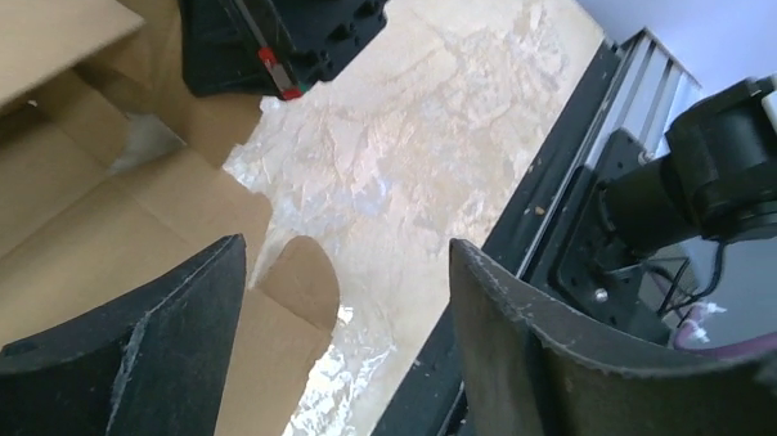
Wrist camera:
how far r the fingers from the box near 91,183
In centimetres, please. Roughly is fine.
16
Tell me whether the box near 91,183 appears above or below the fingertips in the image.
above
